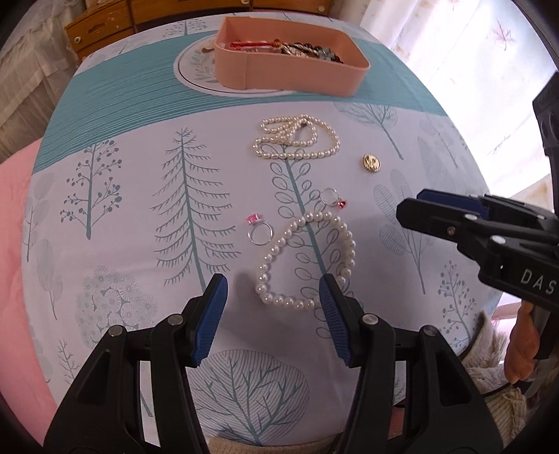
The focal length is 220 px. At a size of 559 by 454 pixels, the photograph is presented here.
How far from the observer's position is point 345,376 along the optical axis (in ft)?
0.42

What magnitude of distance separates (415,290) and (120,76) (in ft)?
1.47

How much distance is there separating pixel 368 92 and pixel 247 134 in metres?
0.18

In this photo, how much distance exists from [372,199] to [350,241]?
4.8 centimetres

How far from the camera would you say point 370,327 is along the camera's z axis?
69 mm

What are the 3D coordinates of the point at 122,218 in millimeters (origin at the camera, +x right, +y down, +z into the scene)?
(-124, -1, 145)

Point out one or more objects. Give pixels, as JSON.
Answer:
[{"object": "pearl bracelet", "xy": [307, 258]}]

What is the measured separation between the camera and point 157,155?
0.17m

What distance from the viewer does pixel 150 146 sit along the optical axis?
0.17 meters

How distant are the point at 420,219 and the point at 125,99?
0.32 meters

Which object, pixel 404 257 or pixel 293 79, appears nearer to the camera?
pixel 404 257

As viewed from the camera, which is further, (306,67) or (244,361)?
(306,67)

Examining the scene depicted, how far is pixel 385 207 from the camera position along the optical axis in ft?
0.58

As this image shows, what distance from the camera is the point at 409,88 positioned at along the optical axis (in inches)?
10.37

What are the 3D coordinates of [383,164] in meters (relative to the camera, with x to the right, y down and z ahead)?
(0.111, -0.056, 0.193)

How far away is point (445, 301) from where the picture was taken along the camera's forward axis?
0.509ft

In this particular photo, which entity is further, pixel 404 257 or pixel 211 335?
pixel 404 257

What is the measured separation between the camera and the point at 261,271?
14.7cm
